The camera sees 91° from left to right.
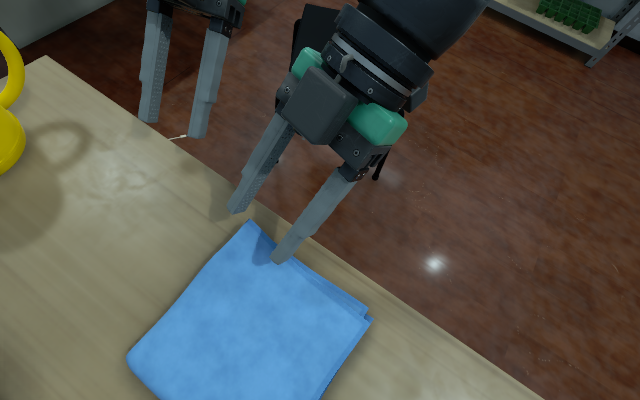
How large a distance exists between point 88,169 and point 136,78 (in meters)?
1.272

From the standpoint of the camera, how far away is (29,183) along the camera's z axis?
0.320 metres

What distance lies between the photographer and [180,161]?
0.351 m

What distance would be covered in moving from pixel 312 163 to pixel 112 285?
1020 mm

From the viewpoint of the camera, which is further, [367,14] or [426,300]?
[426,300]

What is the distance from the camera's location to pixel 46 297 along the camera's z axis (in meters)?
0.275

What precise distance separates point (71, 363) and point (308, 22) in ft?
3.258

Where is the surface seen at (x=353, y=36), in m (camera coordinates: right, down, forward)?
(0.018, -0.090, 0.172)

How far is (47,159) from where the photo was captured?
1.097ft

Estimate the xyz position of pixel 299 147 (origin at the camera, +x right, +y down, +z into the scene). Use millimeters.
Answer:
(-85, -217, 1296)

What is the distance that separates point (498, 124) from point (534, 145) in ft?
0.603

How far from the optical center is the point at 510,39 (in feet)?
5.921

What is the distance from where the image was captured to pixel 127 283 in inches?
11.32

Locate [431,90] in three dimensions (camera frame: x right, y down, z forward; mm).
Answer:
(548, -538, 1539)

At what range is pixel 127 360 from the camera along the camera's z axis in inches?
9.84

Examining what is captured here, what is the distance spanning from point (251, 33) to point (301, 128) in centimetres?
163.9

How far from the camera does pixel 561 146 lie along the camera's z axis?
1464 mm

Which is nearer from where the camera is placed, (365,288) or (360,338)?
(360,338)

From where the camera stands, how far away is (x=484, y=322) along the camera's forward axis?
1.054 m

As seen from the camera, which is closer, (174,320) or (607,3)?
(174,320)

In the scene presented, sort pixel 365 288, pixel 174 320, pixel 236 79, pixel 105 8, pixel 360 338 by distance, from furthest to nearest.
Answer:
pixel 105 8, pixel 236 79, pixel 365 288, pixel 360 338, pixel 174 320

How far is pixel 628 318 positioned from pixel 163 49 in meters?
1.598

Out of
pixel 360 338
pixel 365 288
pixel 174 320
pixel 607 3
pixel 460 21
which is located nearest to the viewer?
pixel 460 21
